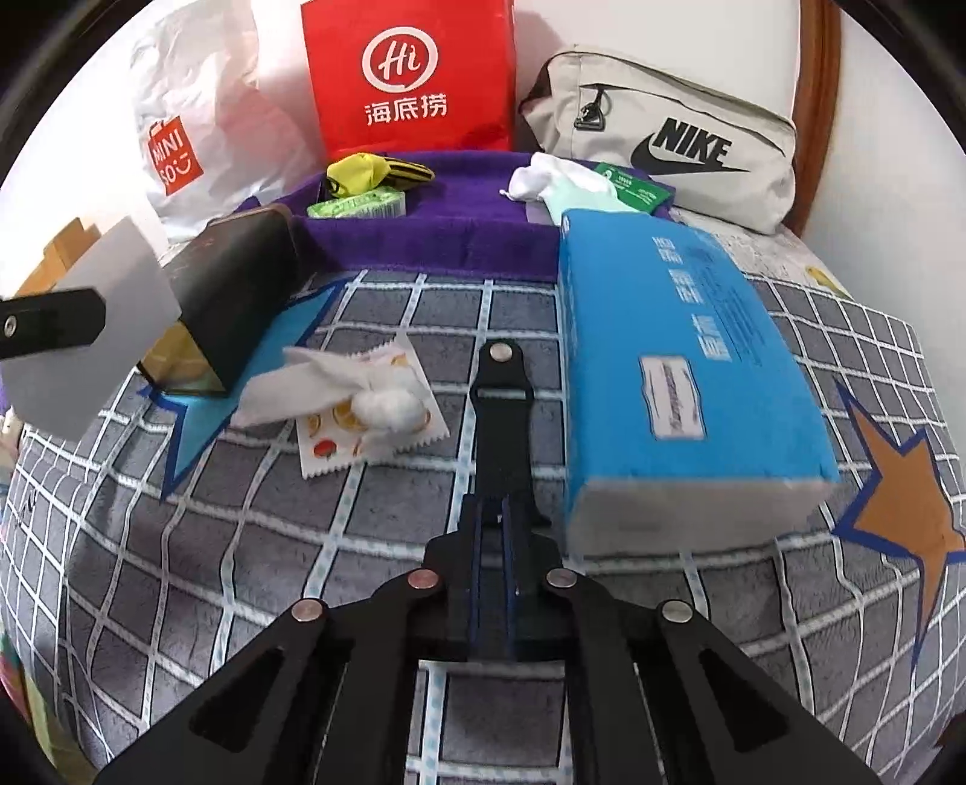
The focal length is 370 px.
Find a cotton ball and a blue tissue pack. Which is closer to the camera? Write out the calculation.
Cotton ball: at (387, 410), depth ≈ 13.3 cm
Blue tissue pack: at (699, 439), depth ≈ 8.1 cm
Depths: 8.1 < 13.3
Closer: blue tissue pack
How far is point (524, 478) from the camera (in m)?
0.140
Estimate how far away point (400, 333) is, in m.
0.191
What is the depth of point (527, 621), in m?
0.067
